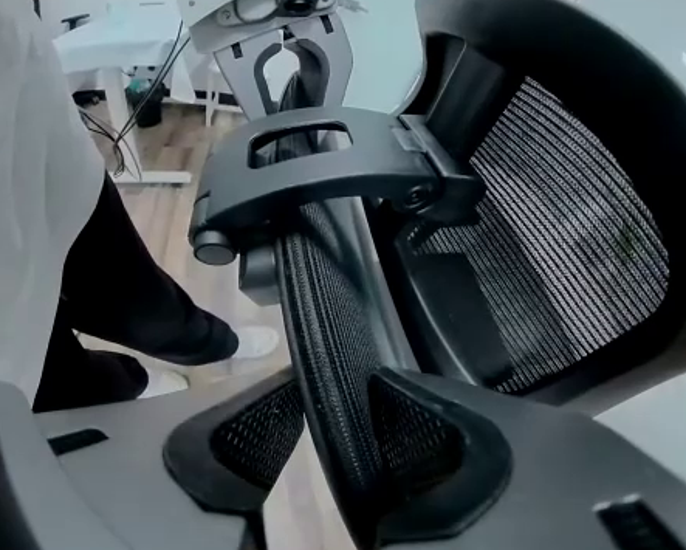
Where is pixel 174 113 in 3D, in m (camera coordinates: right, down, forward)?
(-1.155, -1.067, 1.147)

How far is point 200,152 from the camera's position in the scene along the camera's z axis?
1087mm

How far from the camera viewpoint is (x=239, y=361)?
0.770 metres

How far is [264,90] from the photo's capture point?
0.140m

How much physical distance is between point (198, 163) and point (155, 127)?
0.498 meters

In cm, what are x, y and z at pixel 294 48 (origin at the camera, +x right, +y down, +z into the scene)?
(-3.6, -16.9, 12.6)

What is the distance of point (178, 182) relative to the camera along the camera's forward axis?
930 millimetres

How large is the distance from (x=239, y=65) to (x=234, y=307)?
33.04 inches

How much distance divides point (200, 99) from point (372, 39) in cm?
128.9

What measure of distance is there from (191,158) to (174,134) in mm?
293

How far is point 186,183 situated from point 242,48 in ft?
3.786

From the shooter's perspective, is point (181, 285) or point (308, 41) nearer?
point (308, 41)

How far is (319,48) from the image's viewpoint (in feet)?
0.404

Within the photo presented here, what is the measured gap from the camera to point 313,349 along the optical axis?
9.1 centimetres

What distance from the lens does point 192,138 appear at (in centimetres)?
111.4

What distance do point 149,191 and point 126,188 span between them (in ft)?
0.429

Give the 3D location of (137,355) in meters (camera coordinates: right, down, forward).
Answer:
(-0.701, 0.296, 0.634)

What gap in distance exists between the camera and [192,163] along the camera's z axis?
3.407ft

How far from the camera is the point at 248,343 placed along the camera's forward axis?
0.807 metres
